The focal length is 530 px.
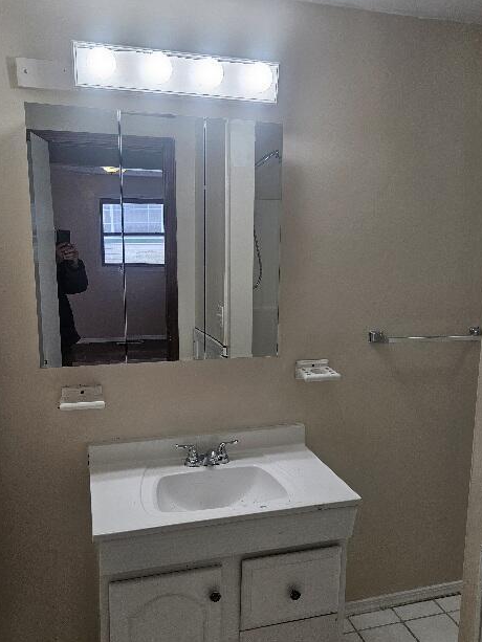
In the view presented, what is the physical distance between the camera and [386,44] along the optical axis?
186cm

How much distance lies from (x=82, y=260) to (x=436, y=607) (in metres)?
2.01

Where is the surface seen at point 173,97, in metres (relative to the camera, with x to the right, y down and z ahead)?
(-0.22, -0.72, 1.73)

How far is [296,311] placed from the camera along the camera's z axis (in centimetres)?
191

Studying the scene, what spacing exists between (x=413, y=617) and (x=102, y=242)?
76.0 inches

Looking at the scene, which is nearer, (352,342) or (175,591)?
(175,591)

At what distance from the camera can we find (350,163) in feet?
6.21

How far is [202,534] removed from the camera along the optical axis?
1.46m

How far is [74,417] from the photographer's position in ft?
5.83

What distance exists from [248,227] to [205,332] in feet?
1.28

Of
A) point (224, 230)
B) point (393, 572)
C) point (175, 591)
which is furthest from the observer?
point (393, 572)

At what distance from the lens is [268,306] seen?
1.89m

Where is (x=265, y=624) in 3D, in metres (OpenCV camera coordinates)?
(0.08, 0.92, 1.59)

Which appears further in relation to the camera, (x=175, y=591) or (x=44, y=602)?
(x=44, y=602)

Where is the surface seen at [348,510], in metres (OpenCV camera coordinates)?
(0.32, 0.57, 1.57)

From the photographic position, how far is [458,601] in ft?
7.34

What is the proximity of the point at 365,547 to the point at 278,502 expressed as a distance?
824 mm

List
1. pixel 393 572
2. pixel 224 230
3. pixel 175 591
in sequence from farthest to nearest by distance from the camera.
1. pixel 393 572
2. pixel 224 230
3. pixel 175 591

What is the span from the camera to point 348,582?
2131mm

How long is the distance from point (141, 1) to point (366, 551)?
84.6 inches

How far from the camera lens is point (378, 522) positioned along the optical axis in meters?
2.13

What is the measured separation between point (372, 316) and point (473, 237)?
52cm

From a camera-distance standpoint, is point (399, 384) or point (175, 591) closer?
point (175, 591)
